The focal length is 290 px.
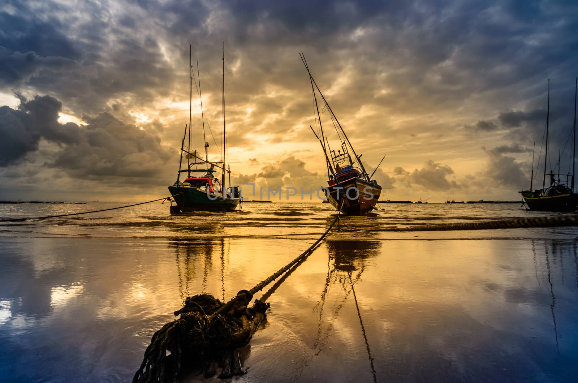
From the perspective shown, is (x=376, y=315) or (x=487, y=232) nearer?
(x=376, y=315)

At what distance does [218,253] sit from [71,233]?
413 inches

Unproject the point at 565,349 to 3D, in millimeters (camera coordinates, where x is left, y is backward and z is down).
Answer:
(-2413, -2494, 1379)

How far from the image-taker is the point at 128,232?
1466 cm

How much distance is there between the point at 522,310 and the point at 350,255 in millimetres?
4369

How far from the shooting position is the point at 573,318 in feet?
10.6

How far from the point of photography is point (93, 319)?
320 centimetres

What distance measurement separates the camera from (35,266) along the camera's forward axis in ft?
20.1

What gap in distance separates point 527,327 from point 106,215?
37.5 meters

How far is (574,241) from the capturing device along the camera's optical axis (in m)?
10.6

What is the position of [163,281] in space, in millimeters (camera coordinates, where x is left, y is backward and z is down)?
(2130, -4863, 1528)

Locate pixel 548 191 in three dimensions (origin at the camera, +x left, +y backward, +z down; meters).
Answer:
(-36.97, -40.66, -0.03)

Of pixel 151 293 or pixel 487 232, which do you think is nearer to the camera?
pixel 151 293

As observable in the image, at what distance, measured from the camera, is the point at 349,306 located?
141 inches

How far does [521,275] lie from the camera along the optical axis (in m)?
5.32

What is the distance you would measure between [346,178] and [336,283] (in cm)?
2545

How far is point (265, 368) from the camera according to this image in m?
2.22

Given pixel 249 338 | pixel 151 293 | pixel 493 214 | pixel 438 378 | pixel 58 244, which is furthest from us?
pixel 493 214

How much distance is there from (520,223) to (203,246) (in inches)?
338

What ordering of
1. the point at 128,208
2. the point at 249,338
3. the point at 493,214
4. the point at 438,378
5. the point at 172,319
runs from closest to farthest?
the point at 438,378 < the point at 249,338 < the point at 172,319 < the point at 493,214 < the point at 128,208

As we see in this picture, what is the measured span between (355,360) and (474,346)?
1.12m

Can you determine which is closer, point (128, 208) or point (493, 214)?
point (493, 214)

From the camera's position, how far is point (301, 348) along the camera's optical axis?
8.26ft
